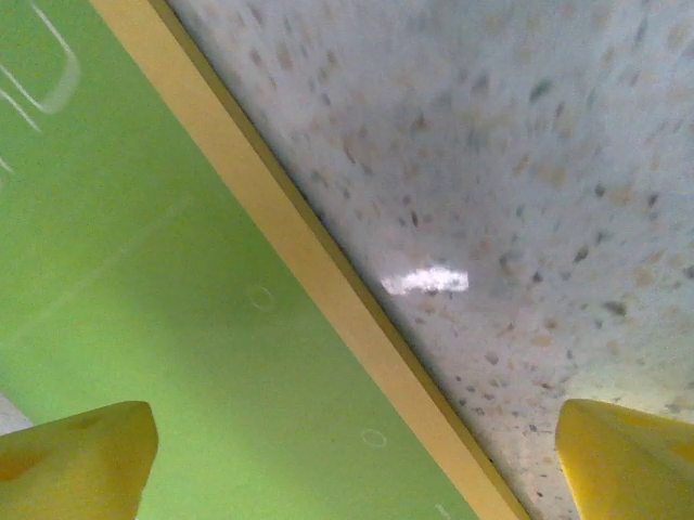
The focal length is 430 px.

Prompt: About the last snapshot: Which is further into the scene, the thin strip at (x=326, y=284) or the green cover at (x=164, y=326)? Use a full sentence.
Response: Of the thin strip at (x=326, y=284) and the green cover at (x=164, y=326), the camera is farther from the green cover.

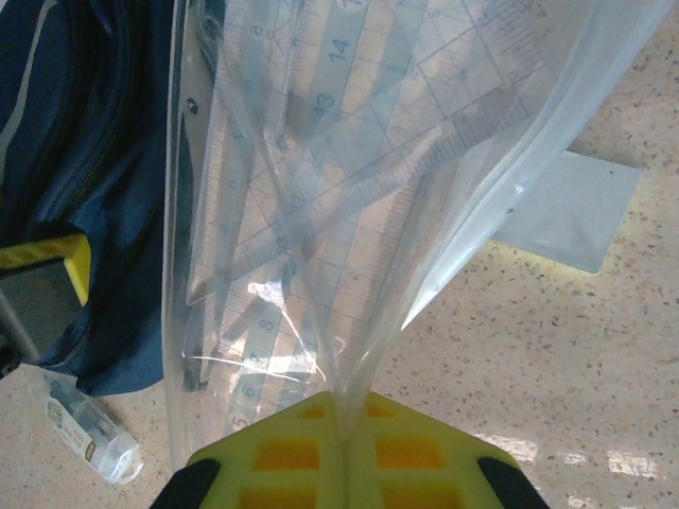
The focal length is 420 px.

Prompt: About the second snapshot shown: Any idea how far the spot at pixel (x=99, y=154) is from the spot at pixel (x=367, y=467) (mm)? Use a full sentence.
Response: A string stretched from the spot at pixel (x=99, y=154) to the spot at pixel (x=367, y=467) would measure 244 millimeters.

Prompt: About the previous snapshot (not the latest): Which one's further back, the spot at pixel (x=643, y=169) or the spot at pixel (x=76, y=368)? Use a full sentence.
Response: When the spot at pixel (x=643, y=169) and the spot at pixel (x=76, y=368) are compared by camera distance, the farther is the spot at pixel (x=76, y=368).

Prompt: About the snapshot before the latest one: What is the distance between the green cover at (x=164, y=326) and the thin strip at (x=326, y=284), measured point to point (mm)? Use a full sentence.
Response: The green cover at (x=164, y=326) and the thin strip at (x=326, y=284) are 53 millimeters apart.

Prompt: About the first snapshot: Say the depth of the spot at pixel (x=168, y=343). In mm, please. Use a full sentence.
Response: The image puts the spot at pixel (x=168, y=343) at a depth of 119 millimeters.

